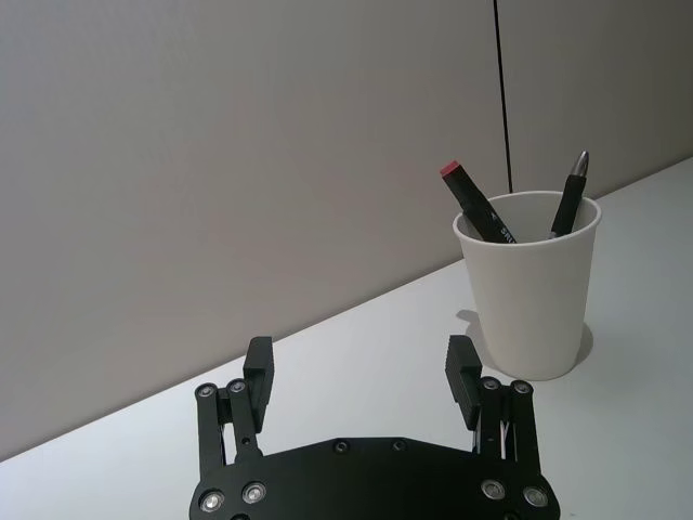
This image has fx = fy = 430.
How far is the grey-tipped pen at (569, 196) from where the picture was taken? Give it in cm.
26.2

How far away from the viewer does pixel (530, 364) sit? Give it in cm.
28.8

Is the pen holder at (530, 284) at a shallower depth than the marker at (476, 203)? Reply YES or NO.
YES

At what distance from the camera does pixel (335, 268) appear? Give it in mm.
423

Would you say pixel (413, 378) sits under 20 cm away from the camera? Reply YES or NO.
NO

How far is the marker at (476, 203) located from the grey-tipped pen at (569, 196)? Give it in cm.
5.6

